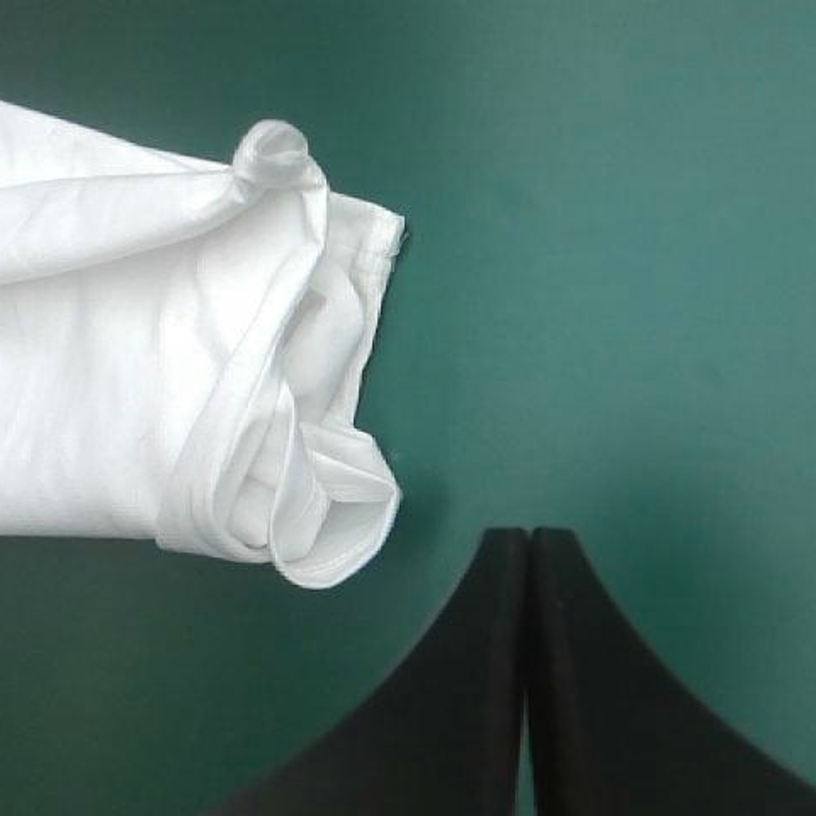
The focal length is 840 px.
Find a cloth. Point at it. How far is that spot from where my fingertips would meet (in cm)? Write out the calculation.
Where the fingertips would meet: at (527, 589), depth ≈ 12.2 cm
Cloth: at (177, 306), depth ≈ 31.4 cm
Forward = object depth - fingertip depth = 31.4 - 12.2 = 19.2 cm
Right of the fingertips ≈ -12.8 cm
Down from the fingertips ≈ -5.5 cm
Total distance = √(forward² + right² + down²) = √(19.2² + (-12.8)² + (-5.5)²) = 23.7 cm
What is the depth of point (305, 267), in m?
0.305
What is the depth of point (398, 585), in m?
0.286
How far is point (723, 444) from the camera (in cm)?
27.9
